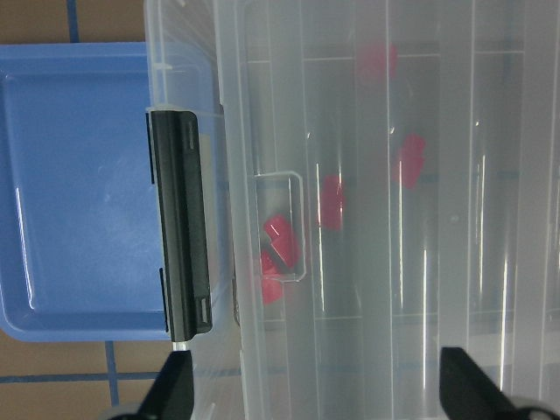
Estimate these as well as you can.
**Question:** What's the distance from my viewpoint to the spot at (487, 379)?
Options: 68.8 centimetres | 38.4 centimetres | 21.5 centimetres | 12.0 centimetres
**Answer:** 12.0 centimetres

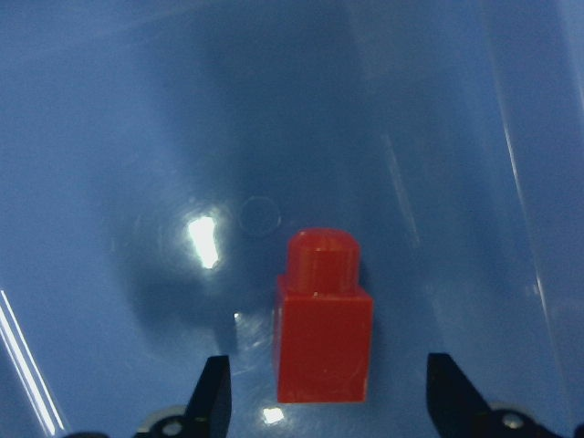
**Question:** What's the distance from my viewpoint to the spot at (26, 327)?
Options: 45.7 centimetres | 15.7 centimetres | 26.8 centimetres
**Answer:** 15.7 centimetres

